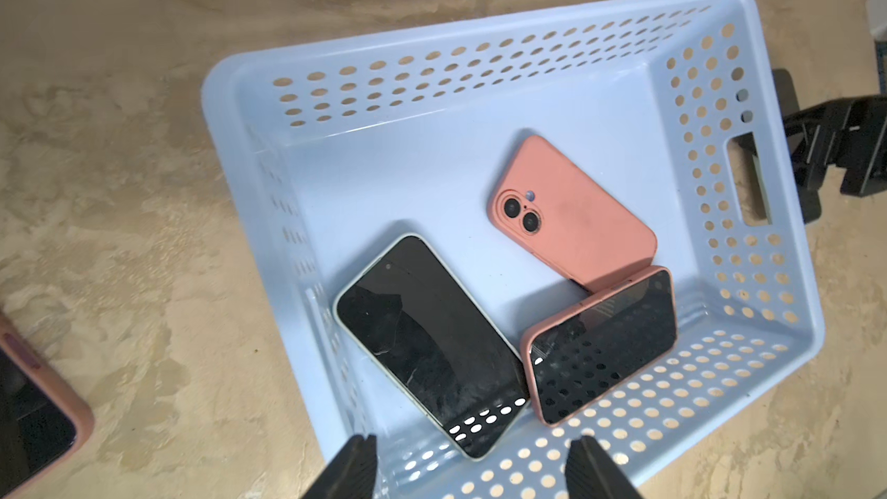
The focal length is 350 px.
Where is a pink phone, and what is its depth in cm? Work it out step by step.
Position in the image: (587, 348)
Edges: (582, 302), (623, 380)
Apparent size = √((623 − 582)² + (380 − 302)²) = 88 px
True size ≈ 6.9 cm
Depth = focal length × true size / apparent size = 350 × 6.9 / 88 = 27.4 cm
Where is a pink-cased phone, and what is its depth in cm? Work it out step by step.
Position in the image: (552, 208)
Edges: (506, 171), (630, 274)
Apparent size = √((630 − 506)² + (274 − 171)²) = 161 px
True size ≈ 13.1 cm
Depth = focal length × true size / apparent size = 350 × 13.1 / 161 = 28.5 cm
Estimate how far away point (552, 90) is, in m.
0.275
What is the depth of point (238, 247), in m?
0.207
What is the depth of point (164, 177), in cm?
19.5
